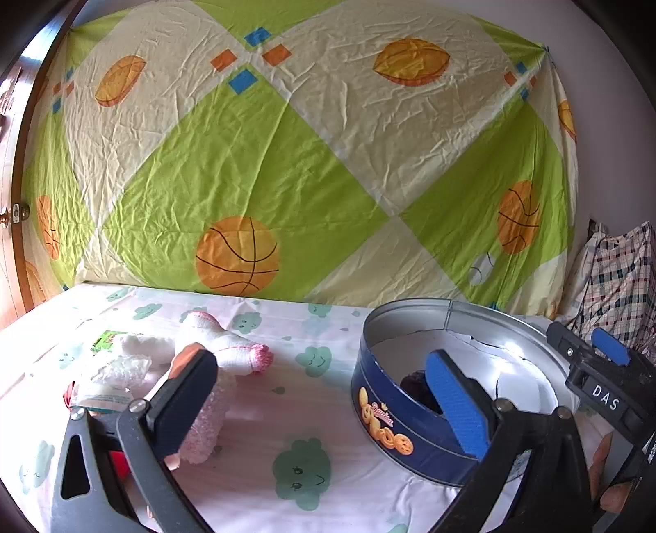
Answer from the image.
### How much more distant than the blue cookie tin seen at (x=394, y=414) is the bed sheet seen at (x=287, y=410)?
about 2 in

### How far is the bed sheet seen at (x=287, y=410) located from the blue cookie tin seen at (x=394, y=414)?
about 4 in

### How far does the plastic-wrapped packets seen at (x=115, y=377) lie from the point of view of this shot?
about 5 in

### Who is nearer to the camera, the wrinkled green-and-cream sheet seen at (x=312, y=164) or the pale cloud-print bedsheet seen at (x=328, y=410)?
the pale cloud-print bedsheet

